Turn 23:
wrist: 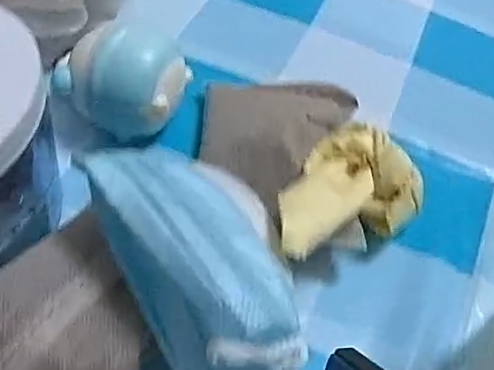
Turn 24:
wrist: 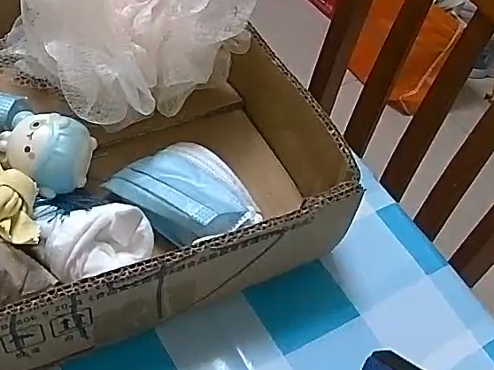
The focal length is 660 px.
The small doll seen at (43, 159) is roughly 55 mm across.
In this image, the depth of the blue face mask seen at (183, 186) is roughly 363 mm.
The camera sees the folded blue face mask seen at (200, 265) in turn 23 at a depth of 184 mm.
